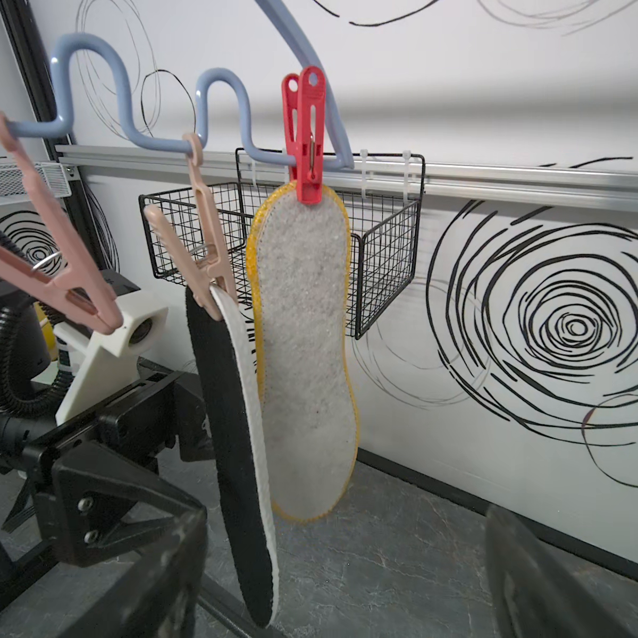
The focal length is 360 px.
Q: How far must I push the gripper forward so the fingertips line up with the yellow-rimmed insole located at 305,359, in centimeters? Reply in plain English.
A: The axial distance from the jaws to the yellow-rimmed insole located at 305,359 is 10.4 cm.
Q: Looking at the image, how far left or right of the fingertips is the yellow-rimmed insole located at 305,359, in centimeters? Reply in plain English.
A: To line the gripper up with the yellow-rimmed insole located at 305,359, it needs to move 2.5 cm left.
